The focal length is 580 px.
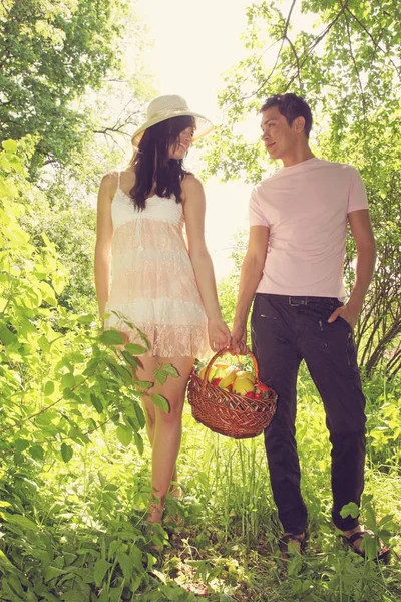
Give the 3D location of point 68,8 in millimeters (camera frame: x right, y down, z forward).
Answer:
(-2351, -5211, 10305)

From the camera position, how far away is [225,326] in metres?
2.51

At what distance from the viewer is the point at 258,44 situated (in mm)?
5945

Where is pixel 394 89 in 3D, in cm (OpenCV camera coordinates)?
(178, -193, 529)

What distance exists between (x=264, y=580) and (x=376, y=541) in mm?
726

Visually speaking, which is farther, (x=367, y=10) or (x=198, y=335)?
(x=367, y=10)

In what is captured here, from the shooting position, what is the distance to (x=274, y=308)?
2.68m

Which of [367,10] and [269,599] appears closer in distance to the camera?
[269,599]

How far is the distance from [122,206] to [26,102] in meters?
11.5

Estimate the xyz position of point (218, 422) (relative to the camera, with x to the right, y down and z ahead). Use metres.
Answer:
(0.07, 0.49, 2.34)

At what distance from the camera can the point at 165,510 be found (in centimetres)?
268

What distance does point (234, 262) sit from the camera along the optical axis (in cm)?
1120

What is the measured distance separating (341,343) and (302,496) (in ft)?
2.83

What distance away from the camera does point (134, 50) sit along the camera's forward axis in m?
18.1

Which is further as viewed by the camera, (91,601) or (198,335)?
(198,335)

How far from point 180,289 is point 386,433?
2374 mm

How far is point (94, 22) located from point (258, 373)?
1328cm

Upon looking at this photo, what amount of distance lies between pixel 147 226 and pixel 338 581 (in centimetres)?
164

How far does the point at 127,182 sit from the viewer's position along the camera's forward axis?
2623 mm

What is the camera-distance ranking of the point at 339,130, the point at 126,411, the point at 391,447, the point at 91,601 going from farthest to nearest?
the point at 339,130 > the point at 391,447 > the point at 91,601 > the point at 126,411

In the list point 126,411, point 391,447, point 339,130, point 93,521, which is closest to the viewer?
point 126,411

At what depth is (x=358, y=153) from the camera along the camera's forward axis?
18.5 ft

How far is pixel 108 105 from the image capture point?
1803 cm
